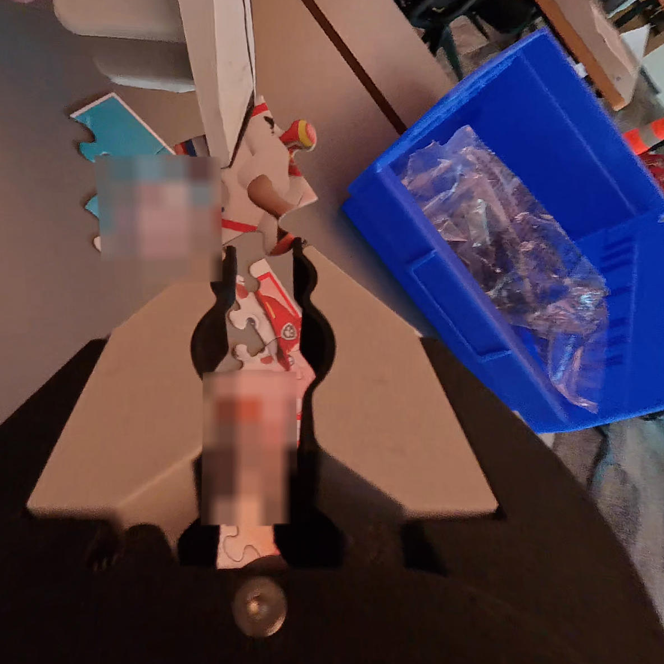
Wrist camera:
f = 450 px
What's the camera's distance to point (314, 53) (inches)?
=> 14
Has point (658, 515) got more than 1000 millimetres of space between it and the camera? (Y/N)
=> Y
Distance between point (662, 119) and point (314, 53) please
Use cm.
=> 298
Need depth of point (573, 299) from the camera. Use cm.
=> 30
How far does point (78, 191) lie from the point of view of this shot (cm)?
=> 19
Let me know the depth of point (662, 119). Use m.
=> 2.61
